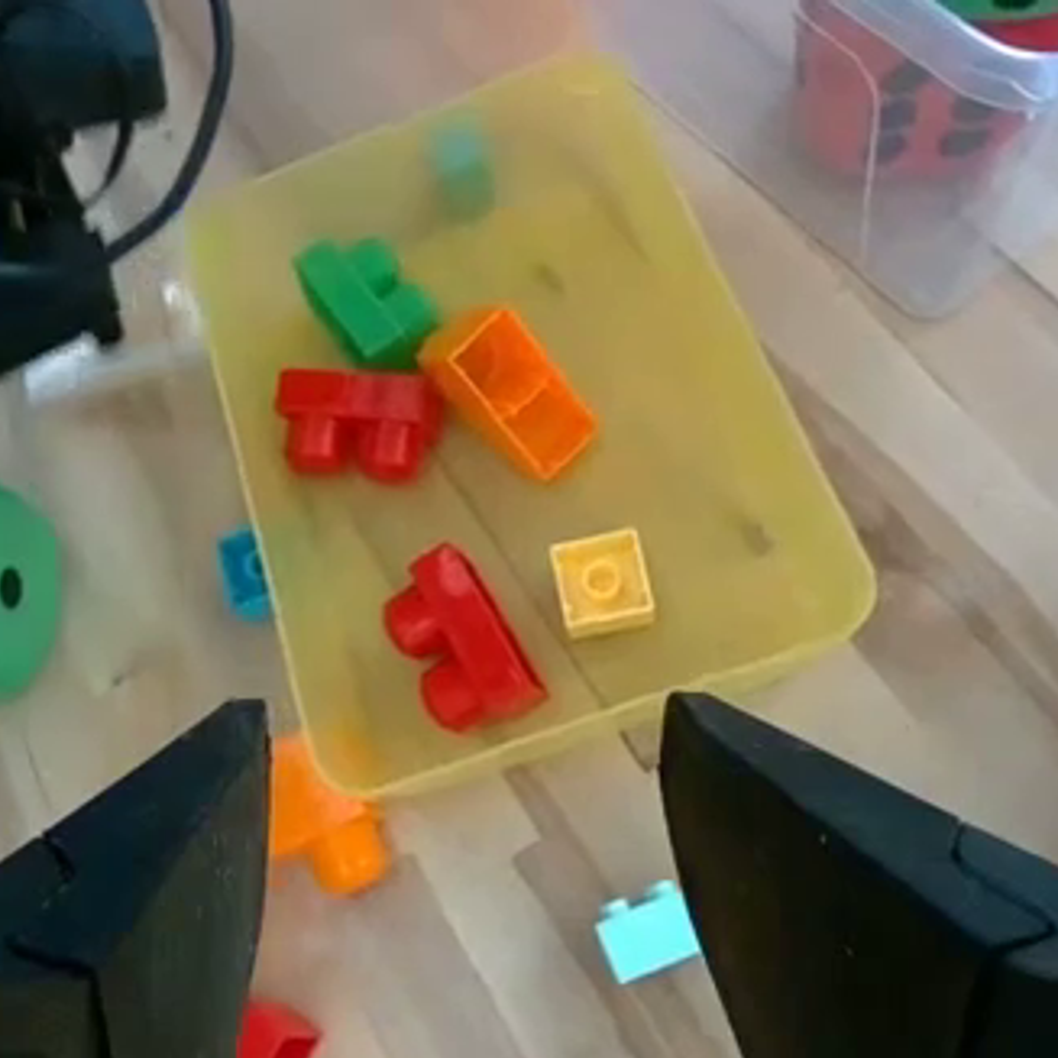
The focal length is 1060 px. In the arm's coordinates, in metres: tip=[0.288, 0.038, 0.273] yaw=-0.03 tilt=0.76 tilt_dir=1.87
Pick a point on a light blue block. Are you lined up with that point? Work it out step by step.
Light blue block: at (645, 933)
Where the gripper would land if lowered straight down: (659, 903)
Offset right in the image: about -0.004 m
Offset up in the image: about -0.010 m
Image right, in the arm's axes = (cos(yaw), sin(yaw)) = (cos(-0.03), sin(-0.03)) = (1.000, -0.030)
Image up, in the arm's axes = (-sin(yaw), cos(yaw)) = (0.030, 1.000)
Move = offset right * image right + offset up * image up = -0.004 * (1.000, -0.030) + (-0.010) * (0.030, 1.000) = (-0.004, -0.010) m
New position = tip + move = (0.288, 0.038) + (-0.004, -0.010) = (0.284, 0.028) m
Length of the move = sqrt((-0.004)^2 + (-0.010)^2) = 0.011 m
Lined up (within 0.02 m)? 0.011 < 0.02, so yes
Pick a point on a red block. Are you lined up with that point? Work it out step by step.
Red block: at (480, 684)
Where the gripper would land if lowered straight down: (659, 903)
Offset right in the image: about -0.054 m
Offset up in the image: about 0.074 m
Image right, in the arm's axes = (cos(yaw), sin(yaw)) = (cos(-0.03), sin(-0.03)) = (1.000, -0.030)
Image up, in the arm's axes = (-sin(yaw), cos(yaw)) = (0.030, 1.000)
Move = offset right * image right + offset up * image up = -0.054 * (1.000, -0.030) + 0.074 * (0.030, 1.000) = (-0.052, 0.076) m
New position = tip + move = (0.288, 0.038) + (-0.052, 0.076) = (0.236, 0.114) m
Length of the move = sqrt((-0.052)^2 + 0.076^2) = 0.092 m
Lined up (within 0.02 m)? 0.092 >= 0.02, so no
